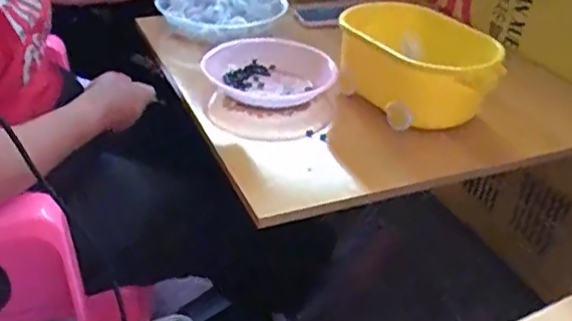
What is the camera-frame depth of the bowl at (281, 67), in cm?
93.1
